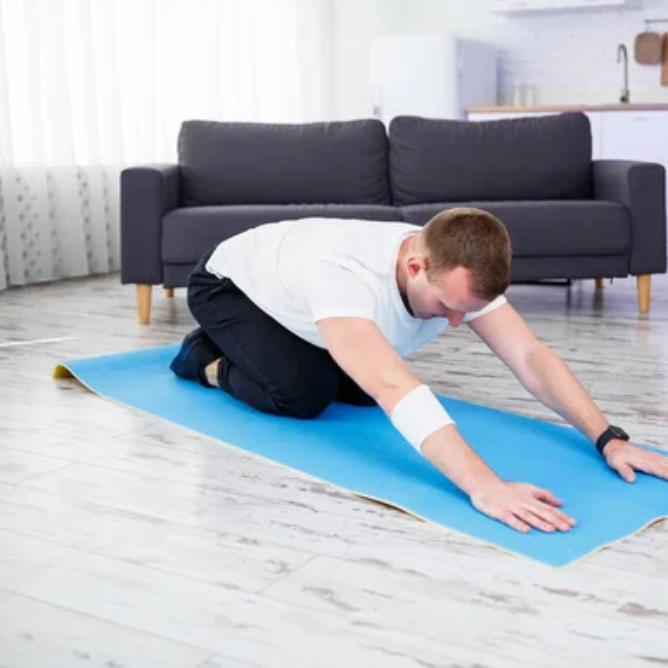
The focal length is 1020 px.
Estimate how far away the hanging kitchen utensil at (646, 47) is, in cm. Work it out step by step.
Opposite edges: (647, 30), (647, 65)
True size ~ 21.5 cm
Apparent size = 65 - 30 = 35 px
Distance from the camera = focal length * true size / apparent size = 1020 * 21.5 / 35 = 626.6 cm
